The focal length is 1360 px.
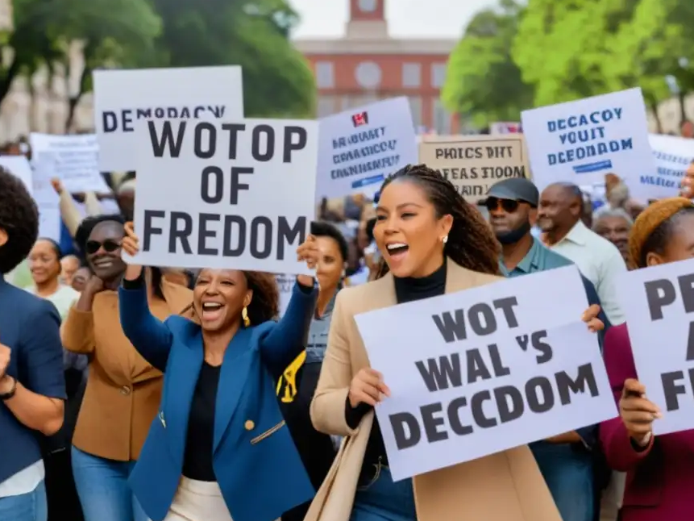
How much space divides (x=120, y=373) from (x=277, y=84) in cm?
4605

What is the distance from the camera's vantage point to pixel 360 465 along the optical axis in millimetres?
3980

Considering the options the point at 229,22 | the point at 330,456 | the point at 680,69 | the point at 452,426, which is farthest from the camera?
the point at 229,22

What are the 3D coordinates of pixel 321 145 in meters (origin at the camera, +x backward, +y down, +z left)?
(-9.64, -0.82, 0.18)

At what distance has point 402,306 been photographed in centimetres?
393

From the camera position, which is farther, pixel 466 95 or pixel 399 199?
pixel 466 95

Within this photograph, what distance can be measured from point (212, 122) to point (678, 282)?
190 cm

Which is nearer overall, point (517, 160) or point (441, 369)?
point (441, 369)

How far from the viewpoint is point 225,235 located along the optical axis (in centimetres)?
492

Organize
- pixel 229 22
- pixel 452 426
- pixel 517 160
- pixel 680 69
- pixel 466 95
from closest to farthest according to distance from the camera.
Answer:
1. pixel 452 426
2. pixel 517 160
3. pixel 680 69
4. pixel 229 22
5. pixel 466 95

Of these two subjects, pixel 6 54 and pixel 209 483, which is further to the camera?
pixel 6 54

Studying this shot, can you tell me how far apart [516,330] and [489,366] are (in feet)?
0.43

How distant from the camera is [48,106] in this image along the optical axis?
61.8 metres

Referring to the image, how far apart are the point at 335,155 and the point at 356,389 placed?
18.8ft

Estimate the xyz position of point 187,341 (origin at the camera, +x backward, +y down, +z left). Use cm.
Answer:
(-479, 29, 56)

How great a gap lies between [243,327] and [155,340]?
1.05 feet

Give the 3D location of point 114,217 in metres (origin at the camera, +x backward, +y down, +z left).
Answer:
(-6.04, -0.19, 1.04)

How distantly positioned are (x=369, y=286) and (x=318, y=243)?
2.35m

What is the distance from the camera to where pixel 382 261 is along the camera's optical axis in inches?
179

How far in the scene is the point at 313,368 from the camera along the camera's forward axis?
6.06 meters

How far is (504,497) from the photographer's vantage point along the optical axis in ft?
13.1

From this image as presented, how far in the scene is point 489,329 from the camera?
3.97 meters

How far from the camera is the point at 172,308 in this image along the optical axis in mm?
5735
